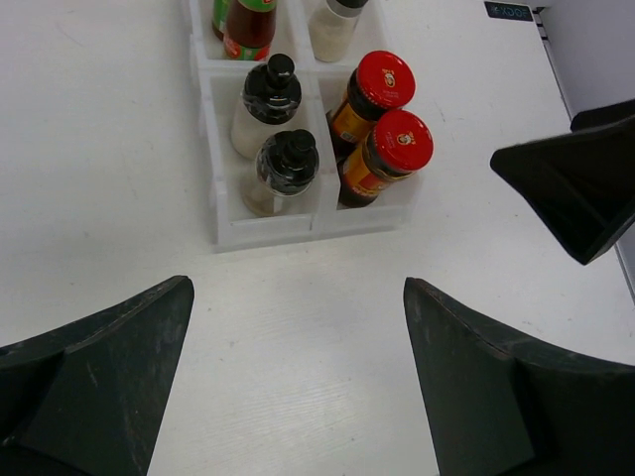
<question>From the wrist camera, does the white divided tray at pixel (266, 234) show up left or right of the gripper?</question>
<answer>Left, no doubt.</answer>
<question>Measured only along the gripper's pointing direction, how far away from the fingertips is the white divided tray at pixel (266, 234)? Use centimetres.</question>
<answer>About 19.6 cm, forward only.</answer>
